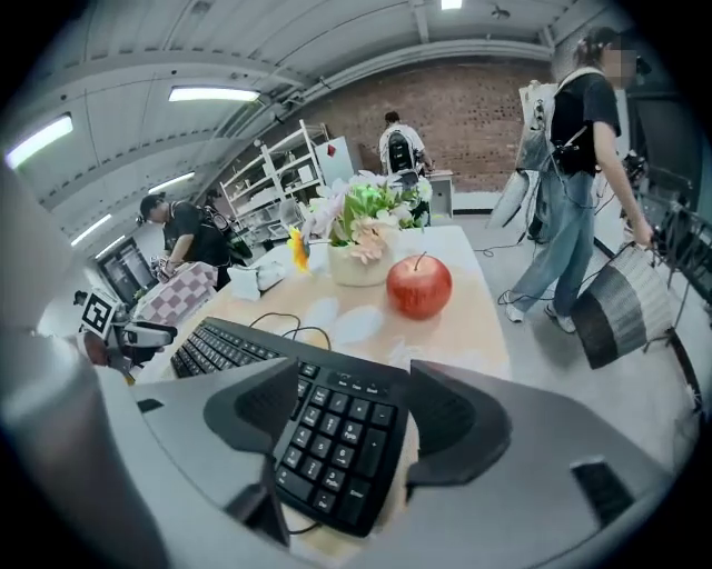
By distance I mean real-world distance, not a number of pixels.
Distance of the spot at 285,328 relative to the spot at 347,128? Roughly is fine. Answer: approx 3.4 m
From the camera, how far is the spot at 333,161? Roughly is fine. Answer: Roughly 2.3 m.
depth from camera for the spot at 347,128
Roughly is fine. Answer: Estimated at 2.3 m.
Could you check which is nearer to the camera, the spot at 427,148 or the spot at 372,169? Answer: The spot at 427,148, by the look of it.
Work out how far the spot at 263,162 is from the camera's viewpoint. Roughly is fine. Answer: About 2.9 m.
Report the depth value at the spot at 333,156. Roughly is fine. Answer: The camera is 2.2 m from the spot at 333,156.
